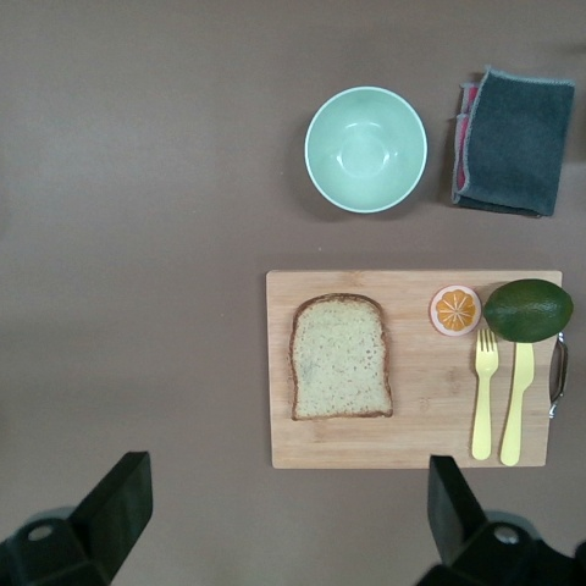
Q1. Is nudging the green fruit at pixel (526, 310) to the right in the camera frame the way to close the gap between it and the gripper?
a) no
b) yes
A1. a

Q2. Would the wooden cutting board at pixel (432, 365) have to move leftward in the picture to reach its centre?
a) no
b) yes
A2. b

